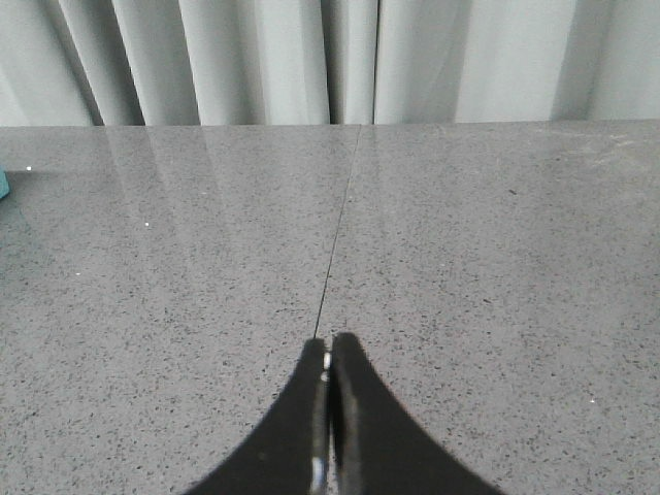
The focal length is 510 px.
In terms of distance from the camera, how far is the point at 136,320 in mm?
387

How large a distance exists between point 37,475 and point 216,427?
9.9cm

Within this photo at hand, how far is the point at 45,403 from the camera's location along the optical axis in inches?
12.82

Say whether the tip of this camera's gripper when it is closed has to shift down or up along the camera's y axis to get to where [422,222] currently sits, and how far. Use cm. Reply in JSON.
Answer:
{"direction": "up", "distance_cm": 4.5}

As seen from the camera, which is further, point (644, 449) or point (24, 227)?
point (24, 227)

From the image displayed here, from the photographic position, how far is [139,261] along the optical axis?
17.84 inches

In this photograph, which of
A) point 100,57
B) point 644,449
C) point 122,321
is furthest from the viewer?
point 100,57

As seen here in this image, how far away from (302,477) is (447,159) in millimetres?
555

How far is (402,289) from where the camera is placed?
15.65 inches

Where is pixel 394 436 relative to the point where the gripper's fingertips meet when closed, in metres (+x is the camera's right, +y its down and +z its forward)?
(0.007, -0.003, -0.043)

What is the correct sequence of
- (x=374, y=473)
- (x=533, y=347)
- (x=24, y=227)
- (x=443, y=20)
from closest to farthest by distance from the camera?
(x=374, y=473) < (x=533, y=347) < (x=24, y=227) < (x=443, y=20)

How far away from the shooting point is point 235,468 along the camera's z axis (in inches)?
2.62

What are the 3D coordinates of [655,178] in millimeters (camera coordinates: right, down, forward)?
(332, -57, 518)

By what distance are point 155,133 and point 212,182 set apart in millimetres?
194

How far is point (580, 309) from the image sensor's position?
0.366 metres

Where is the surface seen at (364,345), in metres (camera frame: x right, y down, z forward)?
(0.026, 0.076, 0.350)

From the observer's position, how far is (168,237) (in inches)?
19.03

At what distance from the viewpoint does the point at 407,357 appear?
0.338m

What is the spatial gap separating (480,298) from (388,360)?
94mm

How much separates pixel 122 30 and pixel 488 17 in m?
0.471

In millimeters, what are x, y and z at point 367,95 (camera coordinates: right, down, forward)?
(54, -187, 678)

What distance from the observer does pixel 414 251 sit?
43.9 centimetres

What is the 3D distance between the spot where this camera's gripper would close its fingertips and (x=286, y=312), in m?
0.270

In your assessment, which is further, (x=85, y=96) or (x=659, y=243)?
(x=85, y=96)

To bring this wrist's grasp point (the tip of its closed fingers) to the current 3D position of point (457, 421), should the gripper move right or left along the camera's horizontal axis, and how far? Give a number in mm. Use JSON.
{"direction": "right", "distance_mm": 73}

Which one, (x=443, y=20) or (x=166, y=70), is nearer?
(x=443, y=20)

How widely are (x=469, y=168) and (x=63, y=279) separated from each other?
41.9cm
